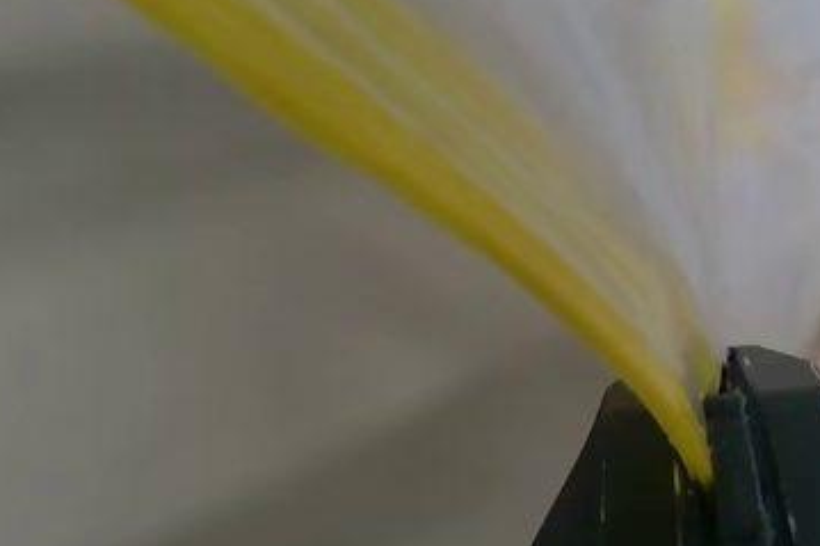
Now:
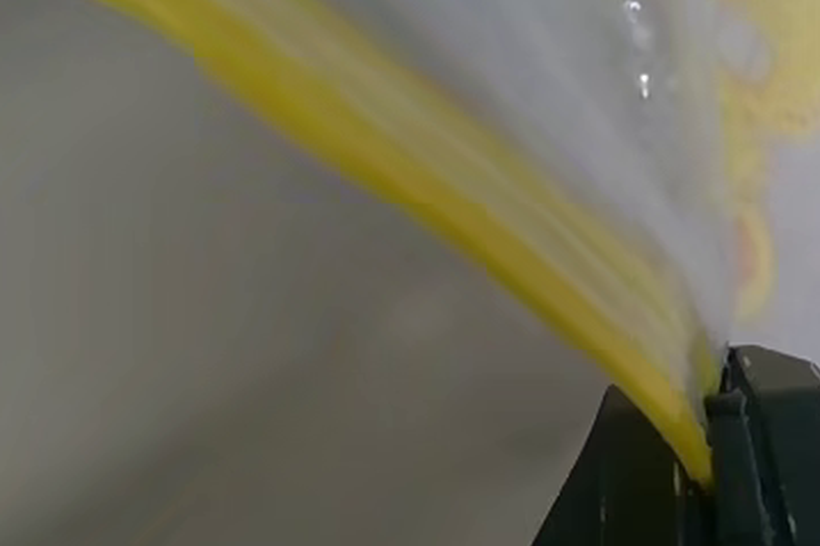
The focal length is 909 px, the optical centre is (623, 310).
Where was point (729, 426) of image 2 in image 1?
on the gripper
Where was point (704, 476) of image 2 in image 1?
on the gripper
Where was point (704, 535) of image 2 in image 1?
on the gripper
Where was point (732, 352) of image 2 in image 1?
on the gripper
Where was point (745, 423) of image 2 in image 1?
on the gripper
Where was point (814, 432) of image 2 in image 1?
on the gripper
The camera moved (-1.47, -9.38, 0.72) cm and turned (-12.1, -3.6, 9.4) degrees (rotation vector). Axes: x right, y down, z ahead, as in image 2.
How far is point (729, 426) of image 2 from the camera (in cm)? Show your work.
In image 1: it moves with the camera, so can't triangulate
Depth by eye ≈ 7.3 cm
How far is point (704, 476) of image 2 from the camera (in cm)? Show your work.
In image 1: it moves with the camera, so can't triangulate
Depth by eye ≈ 7.1 cm
